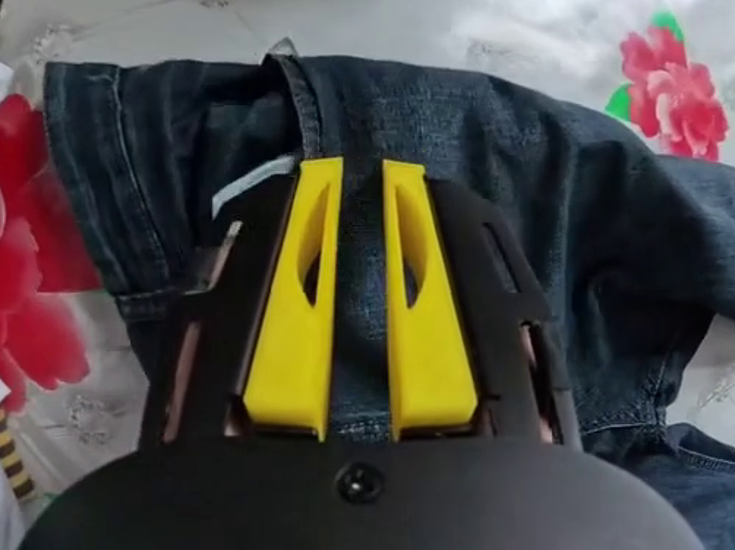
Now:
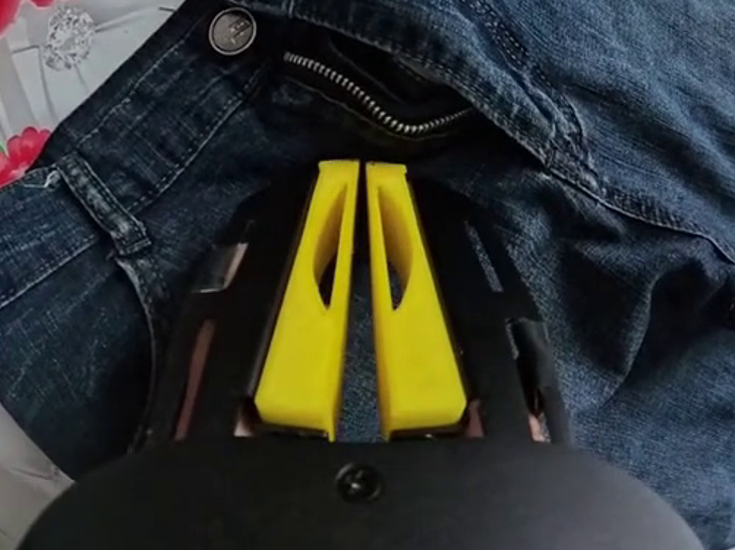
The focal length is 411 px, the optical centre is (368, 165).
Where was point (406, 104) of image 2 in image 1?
hidden
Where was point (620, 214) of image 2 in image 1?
hidden
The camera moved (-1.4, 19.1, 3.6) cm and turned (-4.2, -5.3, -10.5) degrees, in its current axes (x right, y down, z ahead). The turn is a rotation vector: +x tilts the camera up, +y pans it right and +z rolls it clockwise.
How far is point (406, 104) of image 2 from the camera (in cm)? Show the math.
In image 1: hidden, so can't triangulate
Depth ≈ 17.2 cm
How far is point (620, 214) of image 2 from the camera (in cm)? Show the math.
In image 1: hidden, so can't triangulate
Depth ≈ 19.1 cm
